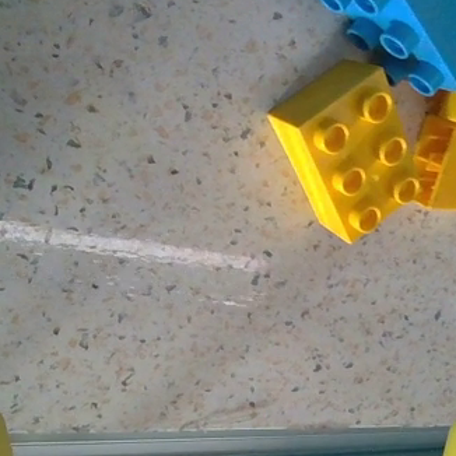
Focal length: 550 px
Prompt: Keeping the camera still, which direction would the yellow lego at (x=340, y=133) have to move to be centred left-to-right in the image? Select left or right.
[A] left [B] right
Response: [A]

Prompt: Is the yellow lego at (x=340, y=133) too wide for a parallel gripper with a 1 centimetre stroke?
[A] Yes [B] No
Response: [A]

